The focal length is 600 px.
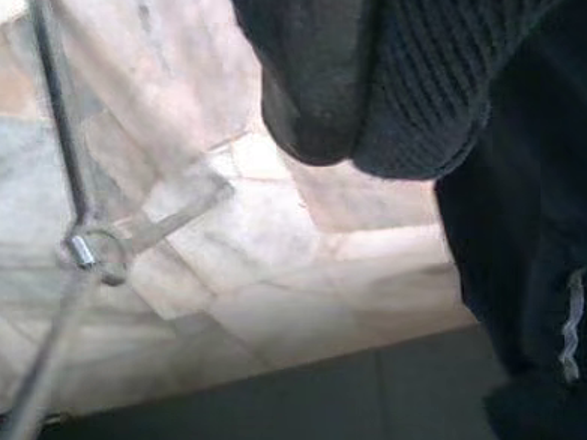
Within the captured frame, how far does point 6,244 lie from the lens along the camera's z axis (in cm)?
114.7

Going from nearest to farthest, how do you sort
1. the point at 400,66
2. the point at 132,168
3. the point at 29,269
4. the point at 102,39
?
1. the point at 400,66
2. the point at 102,39
3. the point at 132,168
4. the point at 29,269

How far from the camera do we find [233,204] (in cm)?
108.0

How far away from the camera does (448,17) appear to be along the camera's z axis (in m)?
0.070

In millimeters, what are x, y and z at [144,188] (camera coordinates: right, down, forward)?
(-249, -56, 1051)

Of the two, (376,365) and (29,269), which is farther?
(29,269)

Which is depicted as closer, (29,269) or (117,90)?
(117,90)

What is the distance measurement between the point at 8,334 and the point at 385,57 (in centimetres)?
144.0

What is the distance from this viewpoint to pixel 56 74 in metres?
0.745

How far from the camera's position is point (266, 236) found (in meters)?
1.139

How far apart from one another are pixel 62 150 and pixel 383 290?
0.735 meters

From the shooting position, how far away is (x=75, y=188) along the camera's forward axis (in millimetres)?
705

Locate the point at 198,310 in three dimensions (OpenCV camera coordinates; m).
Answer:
(-0.195, 0.186, 1.299)

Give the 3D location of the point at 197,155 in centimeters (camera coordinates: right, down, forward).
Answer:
(-15.4, -10.7, 100.0)

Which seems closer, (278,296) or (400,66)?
(400,66)

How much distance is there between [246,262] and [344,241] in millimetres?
196

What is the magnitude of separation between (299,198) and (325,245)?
0.131 metres

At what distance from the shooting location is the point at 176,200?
1.073 metres

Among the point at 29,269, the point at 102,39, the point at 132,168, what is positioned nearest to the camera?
the point at 102,39

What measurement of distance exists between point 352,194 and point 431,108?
100.0cm

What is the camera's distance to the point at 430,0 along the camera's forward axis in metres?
0.070

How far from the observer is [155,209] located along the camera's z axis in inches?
42.82
